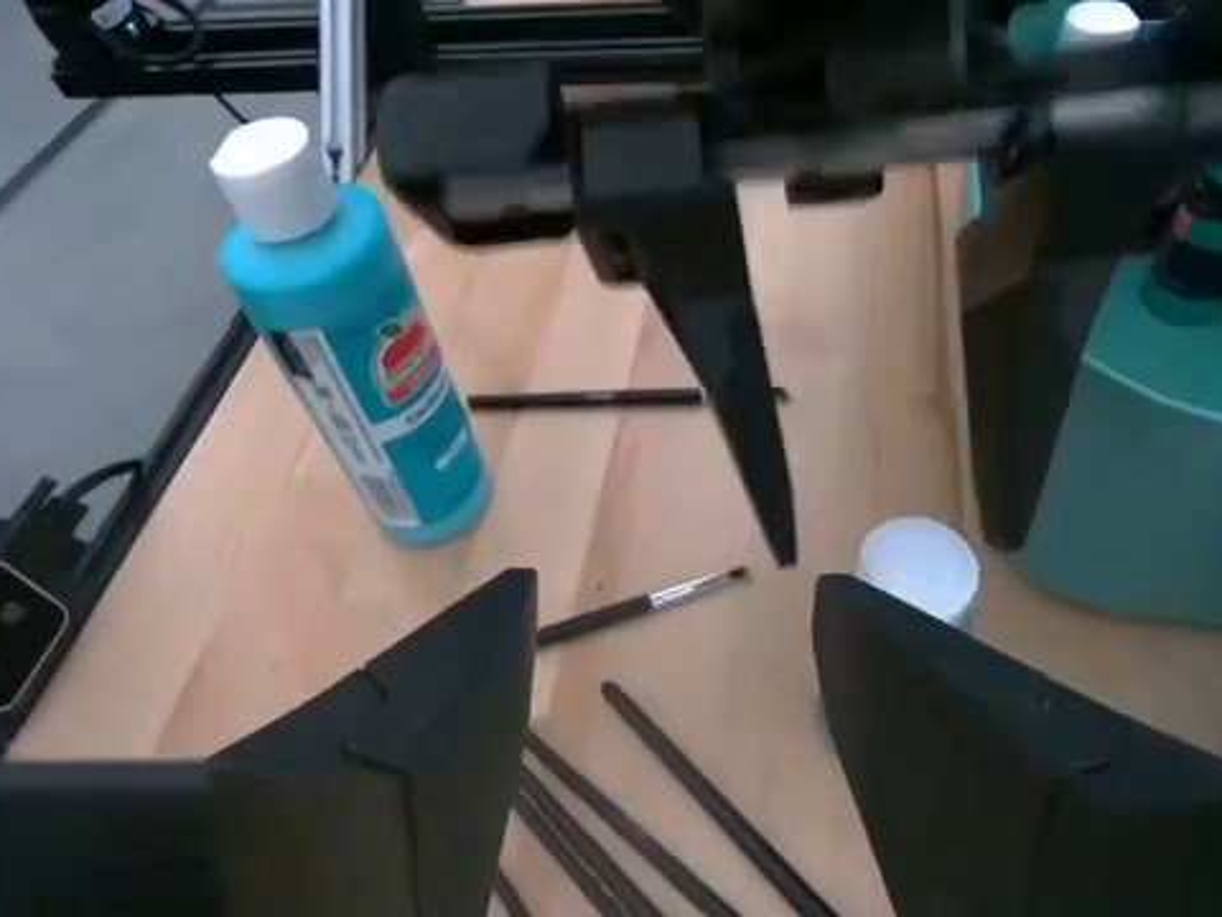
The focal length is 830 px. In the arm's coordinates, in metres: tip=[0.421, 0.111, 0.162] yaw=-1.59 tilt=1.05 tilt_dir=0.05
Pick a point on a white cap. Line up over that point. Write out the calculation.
White cap: at (268, 166)
Spot straight below the gripper: (725, 896)
Error right in the image ≈ -0.102 m
Error up in the image ≈ 0.139 m
Image right, in the arm's axes = (cos(yaw), sin(yaw)) = (cos(-1.59), sin(-1.59)) = (-0.019, -1.000)
Image up, in the arm's axes = (-sin(yaw), cos(yaw)) = (1.000, -0.019)
Move = error right * image right + error up * image up = -0.102 * (-0.019, -1.000) + 0.139 * (1.000, -0.019) = (0.141, 0.099) m
New position = tip + move = (0.421, 0.111) + (0.141, 0.099) = (0.562, 0.210) m
Distance to move = sqrt(0.141^2 + 0.099^2) = 0.172 m
Lined up already (within 0.02 m)? 0.172 >= 0.02, so no
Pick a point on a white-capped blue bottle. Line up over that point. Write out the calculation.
White-capped blue bottle: at (311, 263)
Spot straight below the gripper: (725, 896)
Error right in the image ≈ -0.099 m
Error up in the image ≈ 0.131 m
Image right, in the arm's axes = (cos(yaw), sin(yaw)) = (cos(-1.59), sin(-1.59)) = (-0.019, -1.000)
Image up, in the arm's axes = (-sin(yaw), cos(yaw)) = (1.000, -0.019)
Move = error right * image right + error up * image up = -0.099 * (-0.019, -1.000) + 0.131 * (1.000, -0.019) = (0.133, 0.097) m
New position = tip + move = (0.421, 0.111) + (0.133, 0.097) = (0.554, 0.208) m
Distance to move = sqrt(0.133^2 + 0.097^2) = 0.165 m
Lined up already (within 0.02 m)? 0.165 >= 0.02, so no
